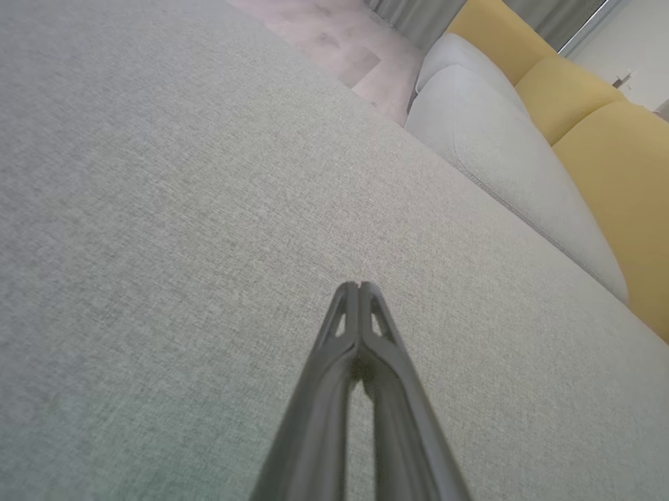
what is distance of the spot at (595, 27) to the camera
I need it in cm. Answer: 254.1
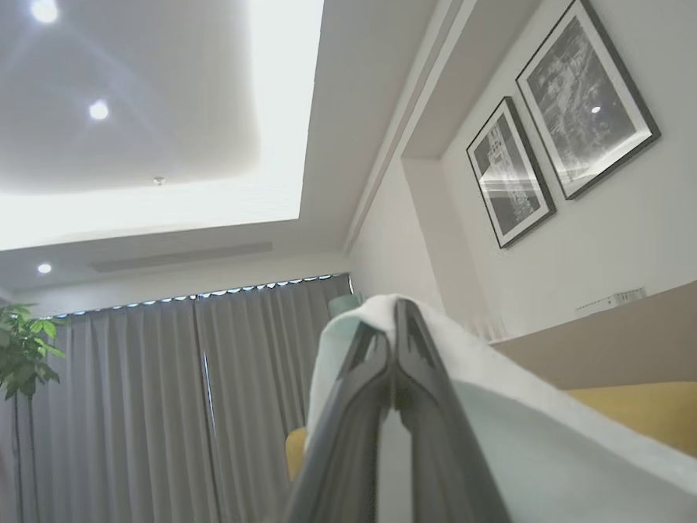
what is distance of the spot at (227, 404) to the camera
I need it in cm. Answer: 351.3
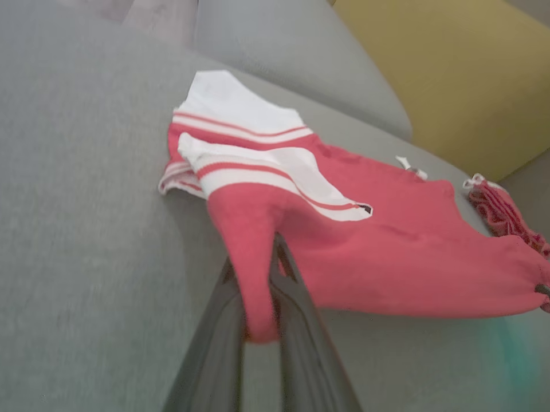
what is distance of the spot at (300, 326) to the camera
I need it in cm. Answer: 6.7
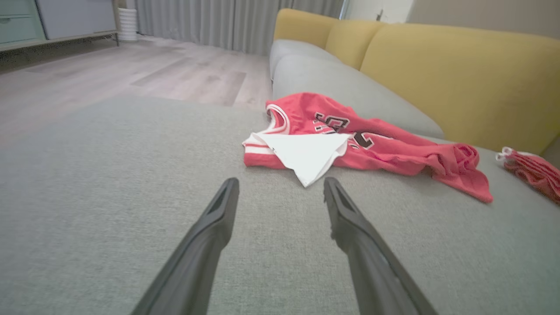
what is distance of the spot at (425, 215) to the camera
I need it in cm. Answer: 25.5
